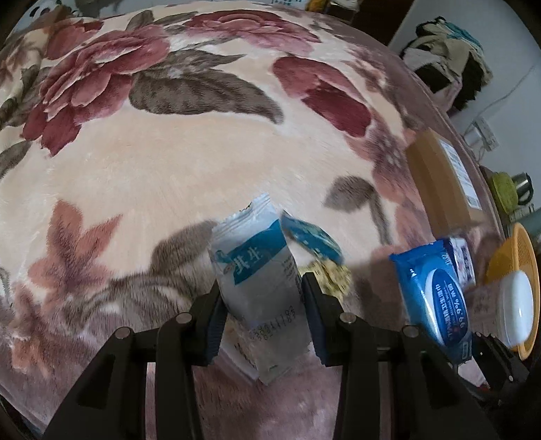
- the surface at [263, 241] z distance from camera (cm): 9
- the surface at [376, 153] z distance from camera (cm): 29
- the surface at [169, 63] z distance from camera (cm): 31
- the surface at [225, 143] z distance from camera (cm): 25
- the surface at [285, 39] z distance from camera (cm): 41
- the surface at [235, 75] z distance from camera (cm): 31
